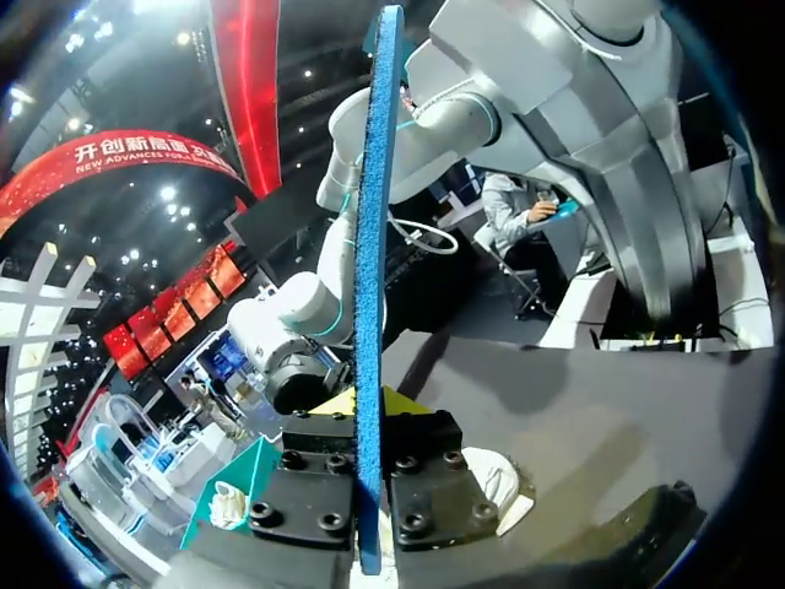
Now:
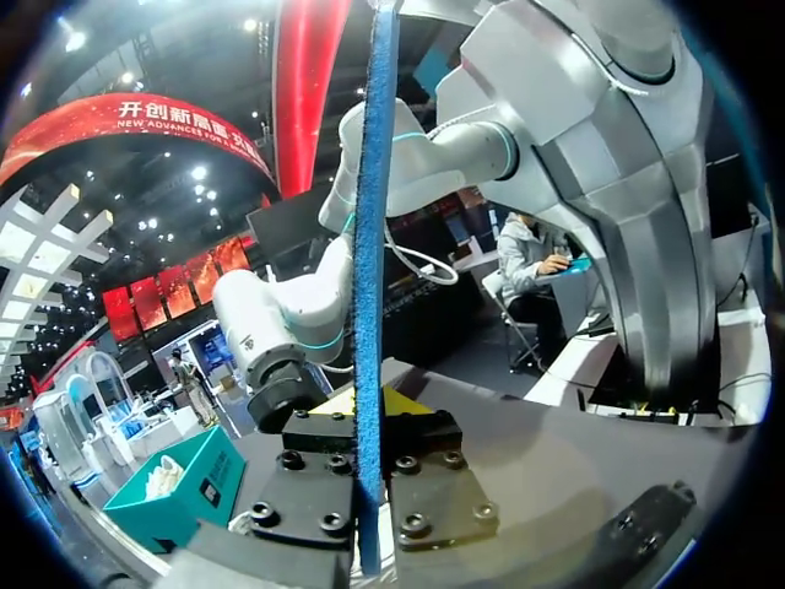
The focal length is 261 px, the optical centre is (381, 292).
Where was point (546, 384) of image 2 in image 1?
[557, 328]
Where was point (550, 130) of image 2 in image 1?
[531, 100]
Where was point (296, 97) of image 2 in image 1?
[247, 95]
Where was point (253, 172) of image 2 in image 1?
[221, 178]
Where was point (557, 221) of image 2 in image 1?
[544, 176]
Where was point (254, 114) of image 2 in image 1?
[208, 122]
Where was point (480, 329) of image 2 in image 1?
[480, 282]
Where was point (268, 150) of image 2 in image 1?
[229, 153]
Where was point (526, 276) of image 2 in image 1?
[517, 226]
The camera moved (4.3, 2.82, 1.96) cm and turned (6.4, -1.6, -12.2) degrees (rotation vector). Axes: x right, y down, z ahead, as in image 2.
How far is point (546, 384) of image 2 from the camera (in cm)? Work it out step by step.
Match in image 1: (557, 328)
Lens distortion: too large to triangulate
Depth by eye ~ 64.7 cm
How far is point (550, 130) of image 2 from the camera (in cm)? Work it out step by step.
Match in image 1: (531, 100)
Lens distortion: too large to triangulate
Depth by eye ~ 25.5 cm
